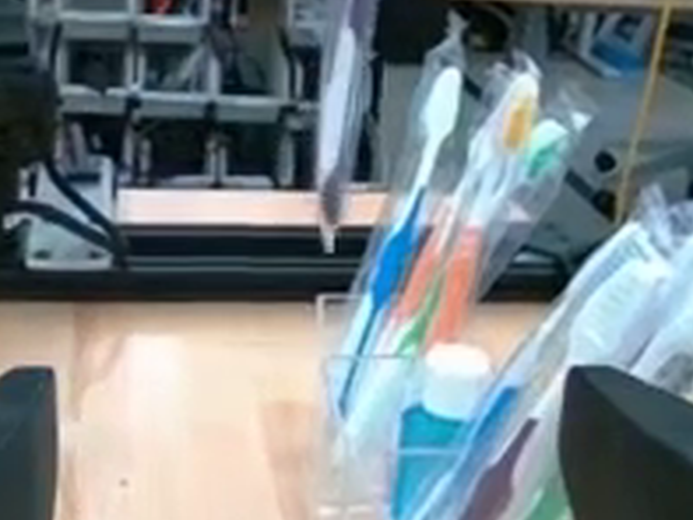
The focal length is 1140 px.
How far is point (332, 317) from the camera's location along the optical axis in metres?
0.653

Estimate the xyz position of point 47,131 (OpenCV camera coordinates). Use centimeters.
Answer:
(-16.7, -7.2, 61.6)

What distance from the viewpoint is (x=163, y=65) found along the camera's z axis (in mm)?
2227

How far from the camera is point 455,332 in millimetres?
490

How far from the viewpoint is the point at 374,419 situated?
473 millimetres

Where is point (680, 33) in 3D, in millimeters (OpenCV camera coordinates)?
(824, -573, 2955)

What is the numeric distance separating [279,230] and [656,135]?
2925 mm

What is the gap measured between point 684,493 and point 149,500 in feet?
1.385

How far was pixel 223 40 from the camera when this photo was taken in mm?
2277

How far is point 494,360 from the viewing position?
63.7 cm

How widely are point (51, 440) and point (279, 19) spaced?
88.13 inches

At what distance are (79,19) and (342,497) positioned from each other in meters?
1.793

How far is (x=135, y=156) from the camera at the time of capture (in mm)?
2251

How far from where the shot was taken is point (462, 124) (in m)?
0.475

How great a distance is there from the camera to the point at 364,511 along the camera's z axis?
1.563ft

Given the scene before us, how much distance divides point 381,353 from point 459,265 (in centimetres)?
5.0

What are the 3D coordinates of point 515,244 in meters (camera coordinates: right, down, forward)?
(0.069, -0.007, 0.494)

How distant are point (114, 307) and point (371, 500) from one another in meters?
0.233
